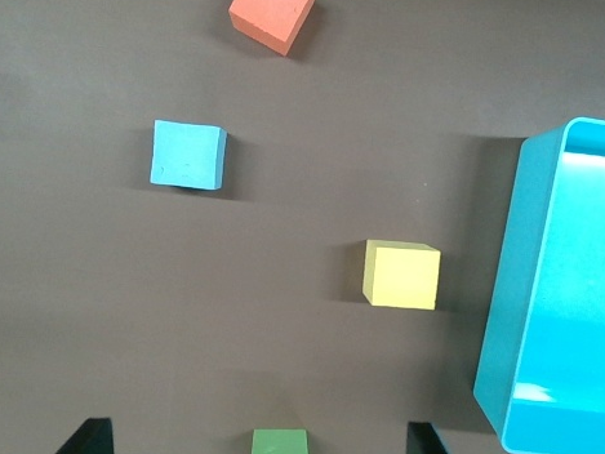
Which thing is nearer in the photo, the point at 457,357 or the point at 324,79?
the point at 324,79

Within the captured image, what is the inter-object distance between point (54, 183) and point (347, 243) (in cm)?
32.2

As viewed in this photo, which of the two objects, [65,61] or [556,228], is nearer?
[65,61]

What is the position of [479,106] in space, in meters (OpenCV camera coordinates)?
(0.190, -0.129, 0.543)

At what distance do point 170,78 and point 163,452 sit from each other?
421mm

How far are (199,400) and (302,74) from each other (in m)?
0.380

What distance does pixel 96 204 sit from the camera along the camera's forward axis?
0.535m

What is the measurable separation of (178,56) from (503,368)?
462 millimetres

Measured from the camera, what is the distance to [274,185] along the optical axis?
54.2 cm

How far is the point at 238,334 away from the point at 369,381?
0.161m

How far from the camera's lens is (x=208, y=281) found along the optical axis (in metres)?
0.549

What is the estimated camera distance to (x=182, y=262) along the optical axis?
1.791 feet

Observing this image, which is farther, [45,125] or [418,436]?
[45,125]

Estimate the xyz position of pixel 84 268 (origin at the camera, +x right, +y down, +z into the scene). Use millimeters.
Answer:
(-239, 46, 542)

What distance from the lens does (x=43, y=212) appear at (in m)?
0.534

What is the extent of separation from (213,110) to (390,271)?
0.249 meters

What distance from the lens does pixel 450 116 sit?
0.543 metres

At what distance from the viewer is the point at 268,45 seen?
0.519 meters

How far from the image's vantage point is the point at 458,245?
21.96 inches

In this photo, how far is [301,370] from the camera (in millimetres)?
564

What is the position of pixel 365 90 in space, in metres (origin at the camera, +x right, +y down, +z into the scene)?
(0.067, -0.144, 0.536)
